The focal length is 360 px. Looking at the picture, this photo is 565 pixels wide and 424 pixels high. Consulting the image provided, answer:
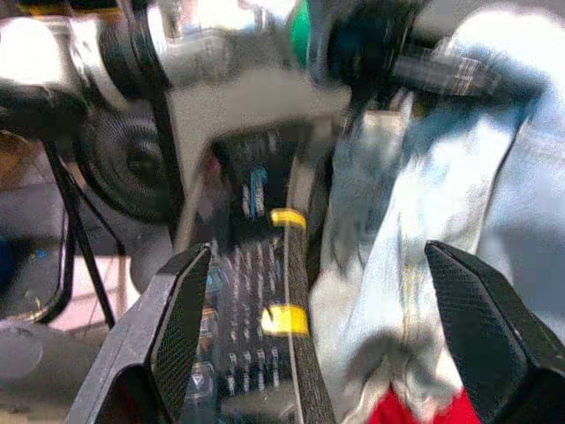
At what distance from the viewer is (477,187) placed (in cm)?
19.0

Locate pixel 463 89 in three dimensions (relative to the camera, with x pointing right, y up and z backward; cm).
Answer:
(9.7, 6.4, -19.1)

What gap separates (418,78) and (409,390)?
0.190 meters

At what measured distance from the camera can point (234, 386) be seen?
20.9cm

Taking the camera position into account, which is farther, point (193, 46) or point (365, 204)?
point (365, 204)

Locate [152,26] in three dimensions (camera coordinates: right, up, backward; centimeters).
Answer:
(-8.5, 11.9, -23.2)

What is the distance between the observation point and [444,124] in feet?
0.685

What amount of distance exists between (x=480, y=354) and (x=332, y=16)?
180mm

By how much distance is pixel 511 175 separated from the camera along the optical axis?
17.8 cm

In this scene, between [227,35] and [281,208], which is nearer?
[227,35]

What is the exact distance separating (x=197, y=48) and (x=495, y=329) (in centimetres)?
23.5

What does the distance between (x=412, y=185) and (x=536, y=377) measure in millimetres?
165

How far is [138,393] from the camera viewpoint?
0.222 ft

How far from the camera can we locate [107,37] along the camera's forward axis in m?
0.235

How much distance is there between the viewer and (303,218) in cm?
31.1

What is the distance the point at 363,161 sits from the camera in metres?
0.317

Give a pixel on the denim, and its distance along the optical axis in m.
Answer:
(425, 221), 0.210 m

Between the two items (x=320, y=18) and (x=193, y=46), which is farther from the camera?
(x=193, y=46)
